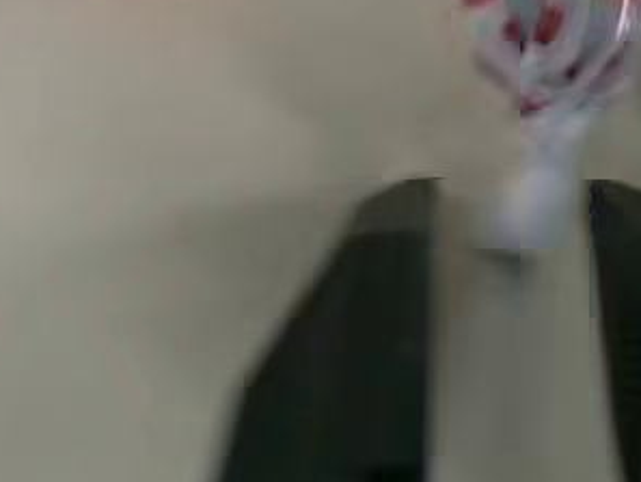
Which is closer to where the photo was taken from, pixel (387, 271) or pixel (188, 184)? Return JSON.
Answer: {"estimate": "pixel (387, 271)"}
From where this photo was taken, how far away is the white lollipop at (557, 16)? Measure in metres. Return JSON.
Answer: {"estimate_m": 0.089}
Which object lies further away from the lens, pixel (413, 202) or pixel (320, 76)? Return JSON.
Answer: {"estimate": "pixel (320, 76)"}
Could you check if pixel (273, 139) is closer to the camera than 0.073 m? Return JSON.
Answer: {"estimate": false}
What's the depth of pixel (475, 275) in this frame? Measure in metres. Return JSON.
Answer: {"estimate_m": 0.102}
From this vantage point, how far off is pixel (547, 117)? Measure in metres. Return JSON.
Answer: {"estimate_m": 0.092}
how far is it the white lollipop at (557, 16) to pixel (188, 184)
Measure in metres. Return JSON.
Answer: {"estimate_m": 0.046}
